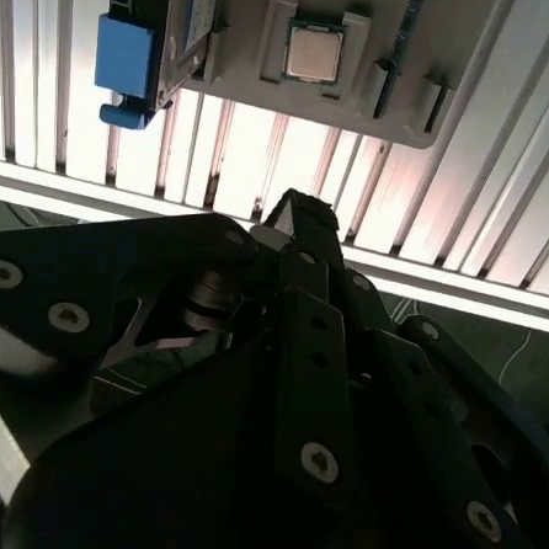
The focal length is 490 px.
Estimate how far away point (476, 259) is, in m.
0.411
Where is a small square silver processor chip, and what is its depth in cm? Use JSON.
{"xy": [314, 44], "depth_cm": 31.1}
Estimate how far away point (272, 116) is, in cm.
35.7
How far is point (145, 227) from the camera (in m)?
0.102
